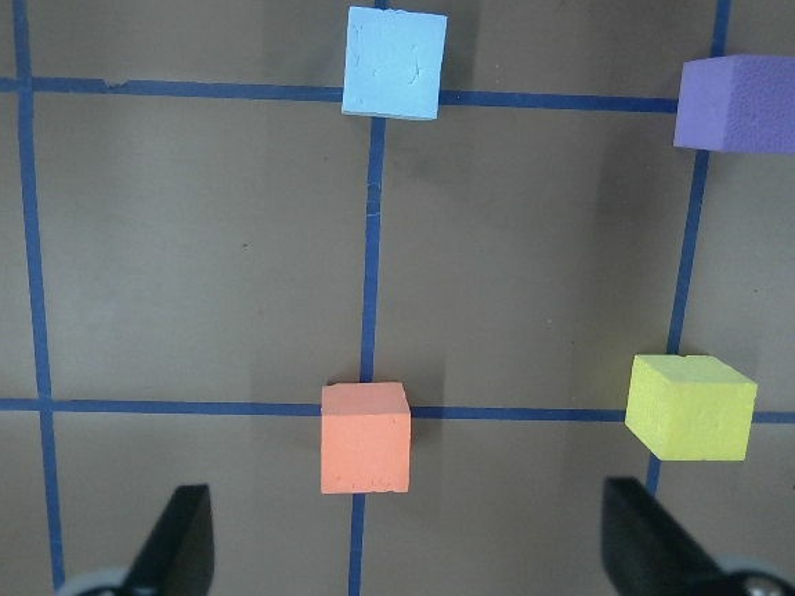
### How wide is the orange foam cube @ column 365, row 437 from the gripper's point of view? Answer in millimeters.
61 mm

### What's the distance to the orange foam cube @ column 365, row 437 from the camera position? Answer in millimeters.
437 mm

